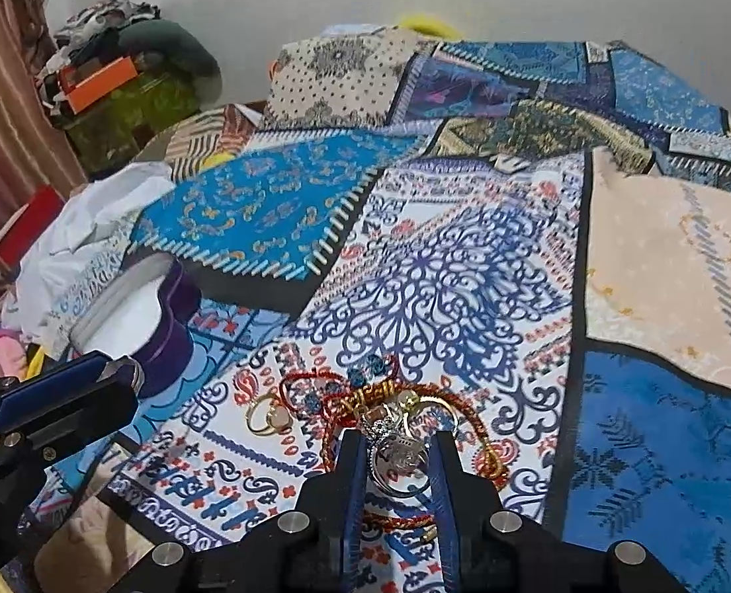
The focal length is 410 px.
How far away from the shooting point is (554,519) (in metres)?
0.10

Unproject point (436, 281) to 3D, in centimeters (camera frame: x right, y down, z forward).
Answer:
(3.2, -0.7, 18.4)

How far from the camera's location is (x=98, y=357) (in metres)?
0.13

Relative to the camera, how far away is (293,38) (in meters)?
1.35

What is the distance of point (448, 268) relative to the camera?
18.8 cm

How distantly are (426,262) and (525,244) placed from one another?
0.172ft

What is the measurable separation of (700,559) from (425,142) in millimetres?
426

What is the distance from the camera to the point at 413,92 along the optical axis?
0.57 metres

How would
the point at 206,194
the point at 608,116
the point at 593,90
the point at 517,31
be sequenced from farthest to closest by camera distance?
1. the point at 517,31
2. the point at 593,90
3. the point at 608,116
4. the point at 206,194

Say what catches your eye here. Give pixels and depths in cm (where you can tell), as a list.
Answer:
- patchwork bedspread (702,469): 10.0 cm
- gold ring (268,426)
- silver ring (398,469)

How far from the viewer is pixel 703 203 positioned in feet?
0.80

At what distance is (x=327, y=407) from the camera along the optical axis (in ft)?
0.51

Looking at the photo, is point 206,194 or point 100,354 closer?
point 100,354

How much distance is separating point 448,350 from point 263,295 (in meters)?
0.15

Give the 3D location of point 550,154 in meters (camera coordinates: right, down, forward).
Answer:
(0.184, -0.150, 0.370)

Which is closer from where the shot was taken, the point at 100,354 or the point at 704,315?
the point at 100,354

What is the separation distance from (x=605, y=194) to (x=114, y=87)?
161.6cm

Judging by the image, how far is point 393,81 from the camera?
1.855 ft
